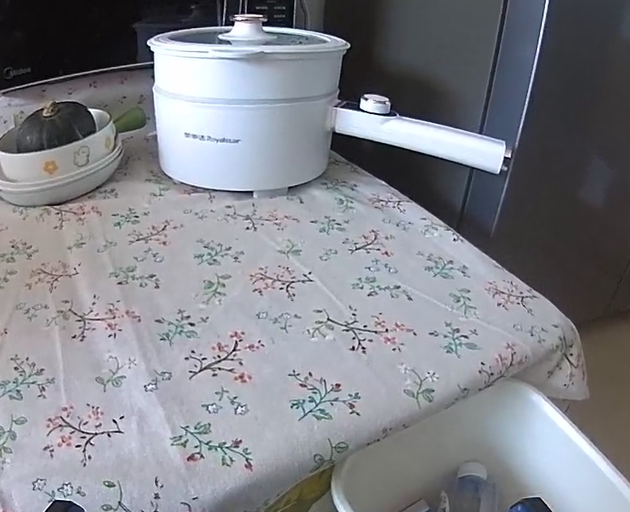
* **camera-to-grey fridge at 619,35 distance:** 53 cm
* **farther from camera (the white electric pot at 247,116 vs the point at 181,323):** the white electric pot at 247,116
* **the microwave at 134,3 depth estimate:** 61 cm
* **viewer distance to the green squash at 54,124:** 50 cm
